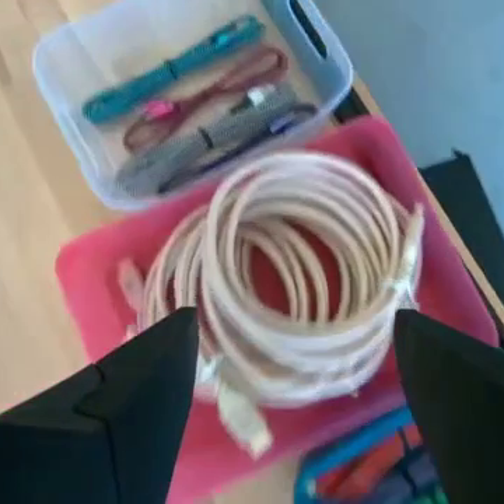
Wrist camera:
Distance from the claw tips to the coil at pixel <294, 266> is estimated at 20.4 cm.
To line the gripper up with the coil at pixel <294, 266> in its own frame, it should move 1.4 cm to the right and 6.5 cm down.
